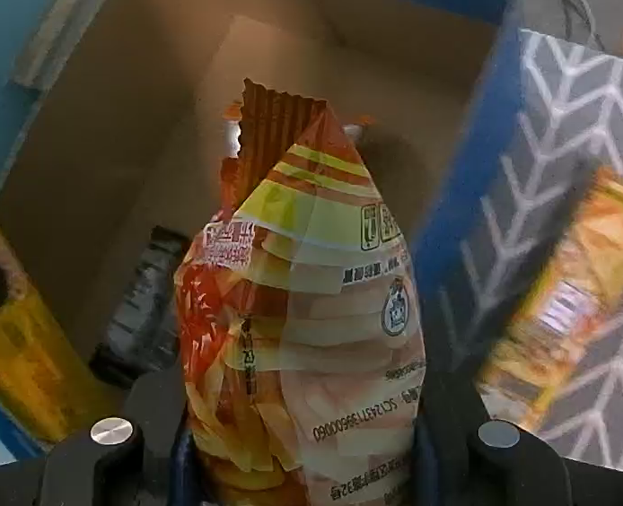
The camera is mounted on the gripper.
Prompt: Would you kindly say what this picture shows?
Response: It shows a colorful snack bag between the dark jaws of a gripper, above a brown, box-like interior with other packets around.

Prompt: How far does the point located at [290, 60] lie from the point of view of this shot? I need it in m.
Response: It's about 0.359 metres away.

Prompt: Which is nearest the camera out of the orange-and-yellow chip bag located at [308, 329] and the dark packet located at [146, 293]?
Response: Looks like the orange-and-yellow chip bag.

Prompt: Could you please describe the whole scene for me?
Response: A shiny bag with red, yellow and pale areas is between two dark gripper jaws in the center. Behind it is a brown, box-like space with a dark packet inside and blue edging. A yellow item is at the left, and another orange-and-yellow packet lies on a grey surface with a white chevron-like pattern at the right.

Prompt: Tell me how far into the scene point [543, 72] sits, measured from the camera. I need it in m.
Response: Maybe 0.295 metres.

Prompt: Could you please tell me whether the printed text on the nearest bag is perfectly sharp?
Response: No, the text looks somewhat soft, and some of the smaller print is hard to read.

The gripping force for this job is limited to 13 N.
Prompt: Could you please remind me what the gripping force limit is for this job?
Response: The gripping force limit is 13 N.

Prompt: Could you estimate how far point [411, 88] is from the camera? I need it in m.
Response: It's about 0.323 metres away.

